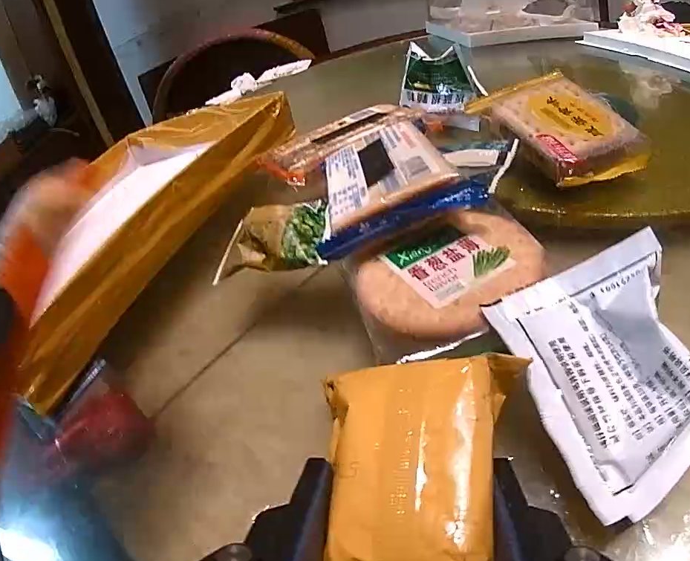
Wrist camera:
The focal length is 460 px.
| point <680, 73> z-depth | 15.9 in |
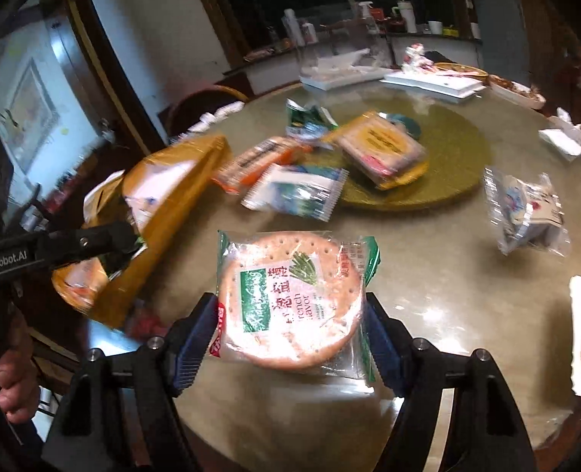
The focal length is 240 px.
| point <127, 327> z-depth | 7.3 in |
